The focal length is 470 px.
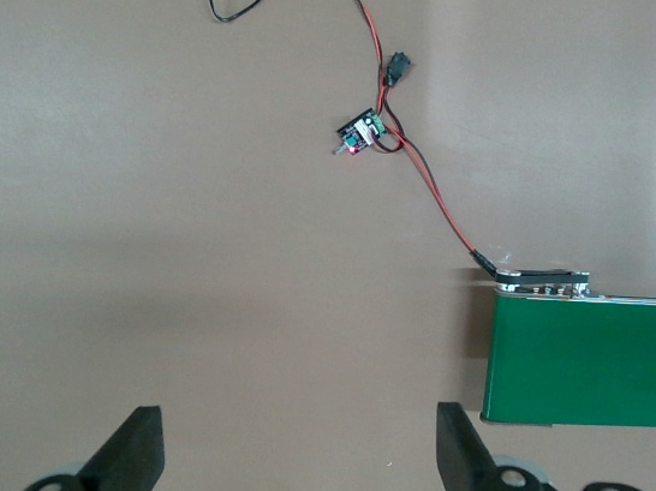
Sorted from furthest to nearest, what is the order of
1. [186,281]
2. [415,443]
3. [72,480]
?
[415,443] > [186,281] > [72,480]

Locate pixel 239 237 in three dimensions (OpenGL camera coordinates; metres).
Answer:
(-0.107, 0.010, -0.568)

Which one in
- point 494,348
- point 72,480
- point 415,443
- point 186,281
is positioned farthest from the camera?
point 415,443

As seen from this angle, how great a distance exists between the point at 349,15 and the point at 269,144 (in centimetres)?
17.6

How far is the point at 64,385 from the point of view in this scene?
0.59 m

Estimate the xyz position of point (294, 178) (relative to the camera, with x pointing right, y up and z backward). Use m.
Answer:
(-0.040, 0.081, -0.560)

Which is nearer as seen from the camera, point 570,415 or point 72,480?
point 72,480

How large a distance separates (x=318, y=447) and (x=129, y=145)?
44.7 centimetres

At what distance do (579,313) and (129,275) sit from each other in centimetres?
53.2

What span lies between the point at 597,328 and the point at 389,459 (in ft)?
1.01

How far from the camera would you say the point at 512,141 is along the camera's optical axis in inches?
22.05

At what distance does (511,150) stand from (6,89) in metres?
0.60

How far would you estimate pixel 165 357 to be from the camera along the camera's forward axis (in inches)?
23.09

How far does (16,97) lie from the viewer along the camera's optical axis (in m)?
0.54

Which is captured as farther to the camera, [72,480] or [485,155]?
[485,155]

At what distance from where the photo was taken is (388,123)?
55.2cm

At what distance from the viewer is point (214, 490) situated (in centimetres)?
61.5

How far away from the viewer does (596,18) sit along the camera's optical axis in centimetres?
54.2

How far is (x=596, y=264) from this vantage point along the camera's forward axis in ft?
1.92

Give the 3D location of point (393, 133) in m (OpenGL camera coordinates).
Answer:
(0.078, 0.133, -0.552)

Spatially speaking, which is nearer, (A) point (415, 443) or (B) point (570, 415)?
(B) point (570, 415)

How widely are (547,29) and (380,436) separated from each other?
1.792 ft

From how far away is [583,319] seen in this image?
0.52 meters
